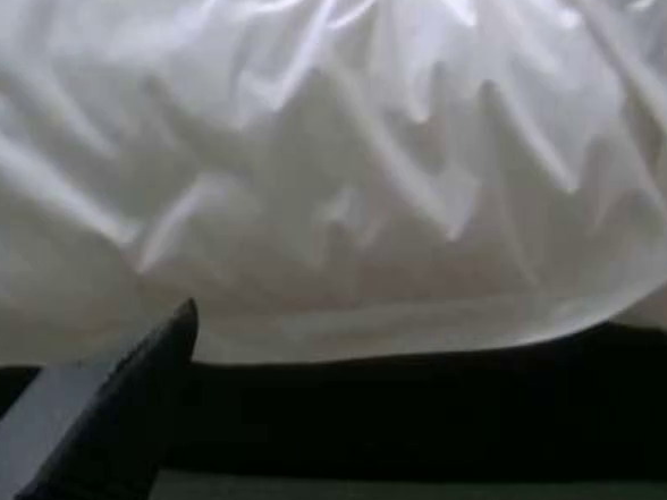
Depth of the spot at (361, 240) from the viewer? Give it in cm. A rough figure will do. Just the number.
39
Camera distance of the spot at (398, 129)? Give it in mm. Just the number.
379
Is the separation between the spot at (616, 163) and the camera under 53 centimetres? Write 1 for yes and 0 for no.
1
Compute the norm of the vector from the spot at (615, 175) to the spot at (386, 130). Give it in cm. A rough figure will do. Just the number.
15
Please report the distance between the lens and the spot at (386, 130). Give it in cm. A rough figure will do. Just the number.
38
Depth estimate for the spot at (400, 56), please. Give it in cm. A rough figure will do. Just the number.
38
